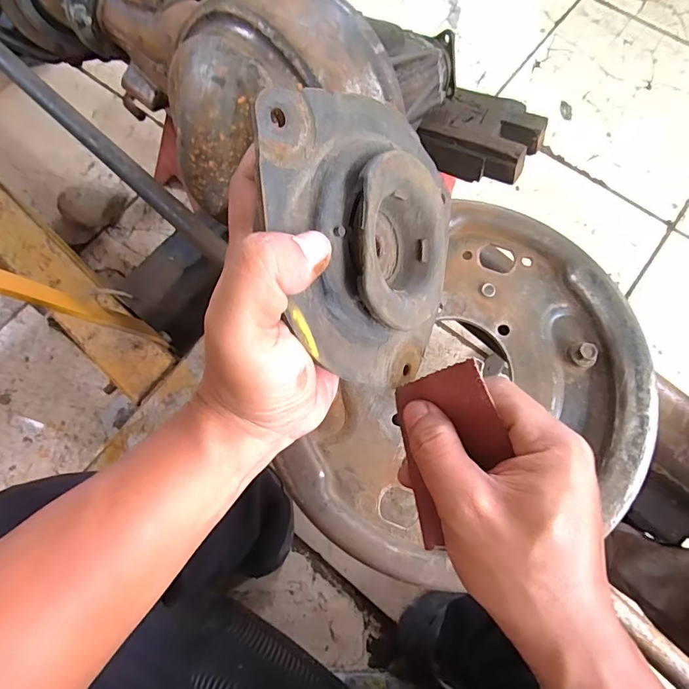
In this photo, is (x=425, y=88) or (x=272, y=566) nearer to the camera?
(x=425, y=88)

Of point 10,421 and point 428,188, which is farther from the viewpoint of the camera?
point 10,421

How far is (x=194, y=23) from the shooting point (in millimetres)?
399

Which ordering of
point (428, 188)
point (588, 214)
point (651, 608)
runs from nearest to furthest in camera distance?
point (428, 188), point (651, 608), point (588, 214)

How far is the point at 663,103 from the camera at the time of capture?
815 millimetres

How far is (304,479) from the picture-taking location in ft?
1.062

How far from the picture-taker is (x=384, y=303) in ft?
0.629

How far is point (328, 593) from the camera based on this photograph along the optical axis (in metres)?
0.627

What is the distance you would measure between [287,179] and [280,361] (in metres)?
0.071

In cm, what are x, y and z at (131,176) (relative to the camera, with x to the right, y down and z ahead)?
(-19.8, -15.6, 41.2)

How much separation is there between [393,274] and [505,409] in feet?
0.280

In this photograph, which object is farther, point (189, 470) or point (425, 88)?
point (425, 88)

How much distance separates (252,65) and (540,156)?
2.072 feet

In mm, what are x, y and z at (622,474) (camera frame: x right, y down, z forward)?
(202, 94, 321)

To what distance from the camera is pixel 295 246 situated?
0.160m

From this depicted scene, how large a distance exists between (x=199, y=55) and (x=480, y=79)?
65.5 cm

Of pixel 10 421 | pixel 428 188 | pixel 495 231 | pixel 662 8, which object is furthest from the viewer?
pixel 662 8

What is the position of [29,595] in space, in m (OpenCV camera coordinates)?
(-0.119, 0.094, 0.167)

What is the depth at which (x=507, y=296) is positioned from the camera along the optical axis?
14.49 inches

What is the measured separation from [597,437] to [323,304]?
265 mm

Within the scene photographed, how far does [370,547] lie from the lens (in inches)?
12.32

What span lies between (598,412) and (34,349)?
0.804 metres

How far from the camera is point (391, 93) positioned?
1.327ft
